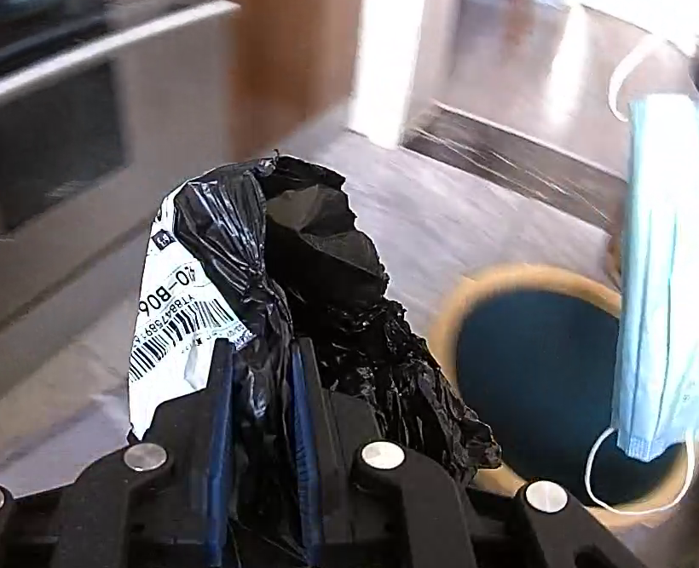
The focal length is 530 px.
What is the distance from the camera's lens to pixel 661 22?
106.64 inches

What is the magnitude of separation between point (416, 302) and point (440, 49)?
2.231 feet

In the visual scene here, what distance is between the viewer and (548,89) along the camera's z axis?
1.548 m

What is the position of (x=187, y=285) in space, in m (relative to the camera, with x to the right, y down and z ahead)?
(-0.038, 0.001, 0.121)

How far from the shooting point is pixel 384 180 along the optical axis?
1.021 meters

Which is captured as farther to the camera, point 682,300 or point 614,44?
point 614,44

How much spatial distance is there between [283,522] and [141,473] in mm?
48

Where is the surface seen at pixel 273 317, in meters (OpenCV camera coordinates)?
(-0.018, 0.008, 0.121)

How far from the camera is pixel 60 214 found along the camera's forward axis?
1.703 ft

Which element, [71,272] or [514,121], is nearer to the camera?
[71,272]

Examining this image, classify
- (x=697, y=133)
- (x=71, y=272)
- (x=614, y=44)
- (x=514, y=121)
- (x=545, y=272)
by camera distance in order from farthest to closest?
(x=614, y=44), (x=514, y=121), (x=71, y=272), (x=545, y=272), (x=697, y=133)

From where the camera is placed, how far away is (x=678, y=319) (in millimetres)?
203

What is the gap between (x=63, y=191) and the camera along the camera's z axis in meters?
0.507

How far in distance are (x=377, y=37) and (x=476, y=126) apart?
1.292ft

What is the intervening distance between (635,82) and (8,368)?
2261 mm

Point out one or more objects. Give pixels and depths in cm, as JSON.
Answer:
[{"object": "round bin", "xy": [470, 307], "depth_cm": 42.9}, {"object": "crumpled black plastic bag", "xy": [317, 269], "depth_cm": 13.8}, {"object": "pale blue face mask", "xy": [679, 269], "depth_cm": 19.9}]

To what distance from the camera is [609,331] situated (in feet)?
1.508

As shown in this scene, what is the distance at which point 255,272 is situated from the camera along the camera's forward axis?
4.77 inches
